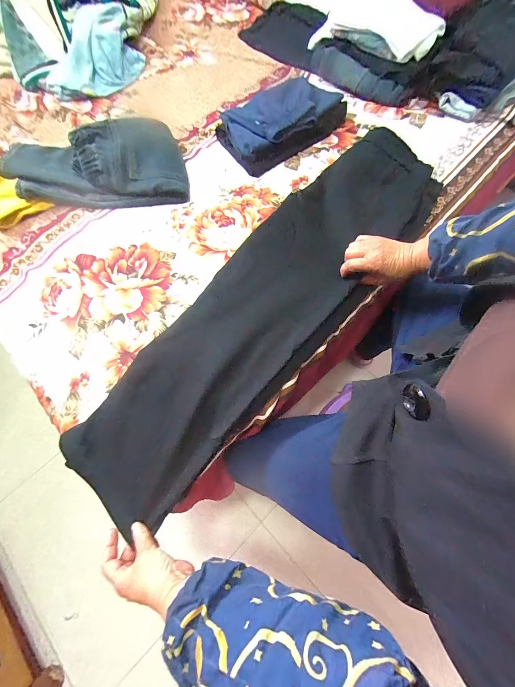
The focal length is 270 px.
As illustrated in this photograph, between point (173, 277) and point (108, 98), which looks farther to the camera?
point (108, 98)

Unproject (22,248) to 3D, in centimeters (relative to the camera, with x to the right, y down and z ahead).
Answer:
(-48.3, -19.5, 54.6)

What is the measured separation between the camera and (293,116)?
1.906 ft

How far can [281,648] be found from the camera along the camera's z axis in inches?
8.76

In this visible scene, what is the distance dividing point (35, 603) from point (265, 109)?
4.511 ft

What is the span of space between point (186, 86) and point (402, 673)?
46.00 inches

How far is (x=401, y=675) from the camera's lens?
18.3 centimetres

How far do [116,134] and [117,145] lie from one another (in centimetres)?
2.4

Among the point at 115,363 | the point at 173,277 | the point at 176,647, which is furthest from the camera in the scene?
the point at 173,277

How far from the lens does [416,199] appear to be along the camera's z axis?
54.4cm

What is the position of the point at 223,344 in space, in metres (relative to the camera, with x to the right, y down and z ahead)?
(-0.060, 0.002, 0.468)

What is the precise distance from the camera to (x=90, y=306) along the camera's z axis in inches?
19.17

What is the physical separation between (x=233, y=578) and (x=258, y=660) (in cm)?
10.5

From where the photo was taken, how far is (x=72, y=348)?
0.475 metres

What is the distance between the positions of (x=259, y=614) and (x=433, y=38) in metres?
1.083

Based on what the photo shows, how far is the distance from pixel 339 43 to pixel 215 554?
1.351 meters

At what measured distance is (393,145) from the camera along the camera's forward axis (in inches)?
21.49

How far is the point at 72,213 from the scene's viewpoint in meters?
0.559

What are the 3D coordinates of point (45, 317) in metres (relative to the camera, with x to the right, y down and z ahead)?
(-0.400, -0.049, 0.502)

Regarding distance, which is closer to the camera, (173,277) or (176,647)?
(176,647)

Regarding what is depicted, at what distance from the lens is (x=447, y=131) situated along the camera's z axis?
61.6 cm

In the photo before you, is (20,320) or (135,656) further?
(135,656)

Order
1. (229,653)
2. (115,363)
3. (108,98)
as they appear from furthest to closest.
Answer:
(108,98) > (115,363) > (229,653)
